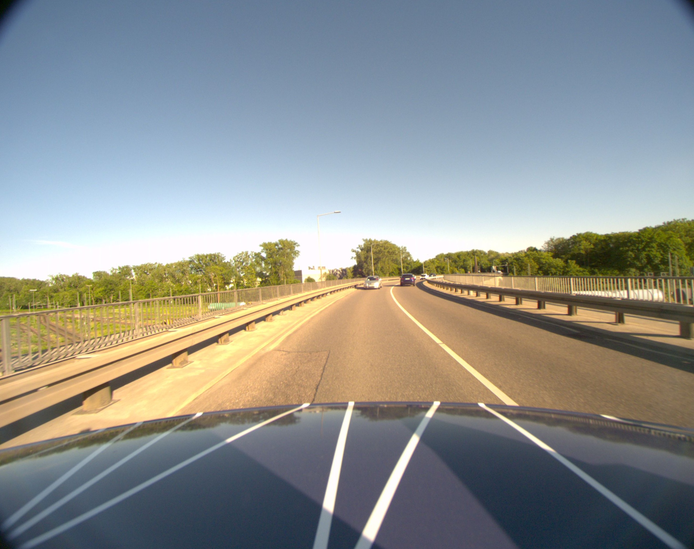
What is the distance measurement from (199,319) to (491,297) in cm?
1443

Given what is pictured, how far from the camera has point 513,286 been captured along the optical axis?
15245 mm

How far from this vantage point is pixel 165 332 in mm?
7472

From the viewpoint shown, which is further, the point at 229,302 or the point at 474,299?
the point at 474,299

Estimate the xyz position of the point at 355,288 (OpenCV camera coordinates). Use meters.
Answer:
(1.01, 1.60, 27.81)

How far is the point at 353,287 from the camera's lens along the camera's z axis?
99.4 feet

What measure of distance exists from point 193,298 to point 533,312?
1178cm

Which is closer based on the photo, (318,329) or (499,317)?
(318,329)

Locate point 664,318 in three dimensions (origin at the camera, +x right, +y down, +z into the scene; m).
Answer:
(6.23, 0.86, 4.83)

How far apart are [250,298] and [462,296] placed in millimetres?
12389

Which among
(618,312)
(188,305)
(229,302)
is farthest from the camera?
(229,302)

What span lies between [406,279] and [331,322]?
21.6m

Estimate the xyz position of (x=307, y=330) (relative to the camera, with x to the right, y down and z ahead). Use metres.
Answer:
(-1.20, 1.69, 7.73)

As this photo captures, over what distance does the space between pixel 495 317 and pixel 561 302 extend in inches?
77.0

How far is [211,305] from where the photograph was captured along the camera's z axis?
382 inches

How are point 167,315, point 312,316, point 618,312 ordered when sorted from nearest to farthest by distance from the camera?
point 618,312, point 167,315, point 312,316

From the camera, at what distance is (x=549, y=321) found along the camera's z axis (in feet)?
24.5

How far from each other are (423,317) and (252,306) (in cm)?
850

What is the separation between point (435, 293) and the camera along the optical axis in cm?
1953

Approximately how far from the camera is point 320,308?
1233 cm

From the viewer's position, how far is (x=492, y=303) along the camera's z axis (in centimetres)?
1162

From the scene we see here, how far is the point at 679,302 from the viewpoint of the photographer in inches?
312
